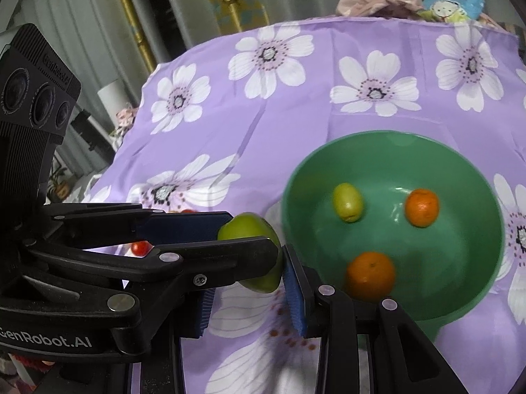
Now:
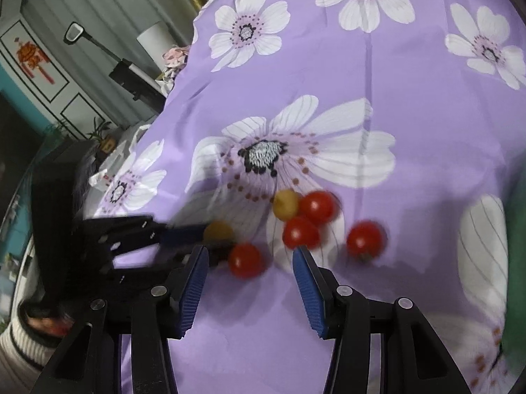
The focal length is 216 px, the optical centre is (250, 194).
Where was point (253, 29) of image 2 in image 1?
[184, 99]
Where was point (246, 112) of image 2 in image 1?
[165, 167]
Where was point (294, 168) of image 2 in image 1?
[178, 199]
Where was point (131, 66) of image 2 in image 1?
[89, 118]
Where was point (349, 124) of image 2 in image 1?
[218, 171]
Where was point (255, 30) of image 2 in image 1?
[185, 100]
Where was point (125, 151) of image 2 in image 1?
[80, 195]
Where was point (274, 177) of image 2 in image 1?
[168, 205]
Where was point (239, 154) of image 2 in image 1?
[151, 193]
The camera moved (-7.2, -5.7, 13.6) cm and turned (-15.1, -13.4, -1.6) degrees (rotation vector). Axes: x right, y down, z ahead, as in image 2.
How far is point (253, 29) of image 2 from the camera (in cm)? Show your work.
In image 1: (184, 99)
Lens distortion: too large to triangulate
Depth by eye ≈ 42.9 cm
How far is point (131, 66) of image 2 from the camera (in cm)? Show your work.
In image 1: (89, 118)
Lens distortion: too large to triangulate
Depth by eye ≈ 100.2 cm
